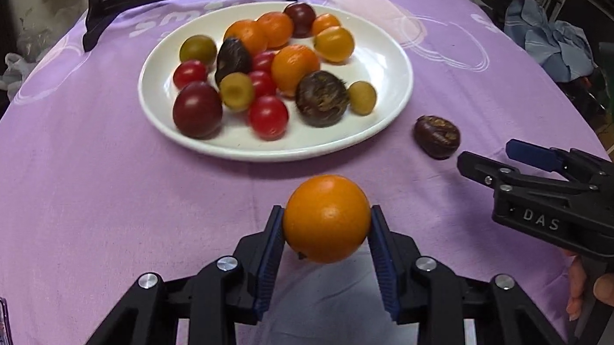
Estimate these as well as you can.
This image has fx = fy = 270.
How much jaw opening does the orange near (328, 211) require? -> approximately 3.5 cm
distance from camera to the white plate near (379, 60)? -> approximately 27.3 cm
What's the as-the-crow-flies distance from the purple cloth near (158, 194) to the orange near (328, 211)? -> approximately 13.6 cm
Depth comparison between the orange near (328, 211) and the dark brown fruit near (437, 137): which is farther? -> the dark brown fruit
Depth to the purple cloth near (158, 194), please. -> approximately 16.3 cm
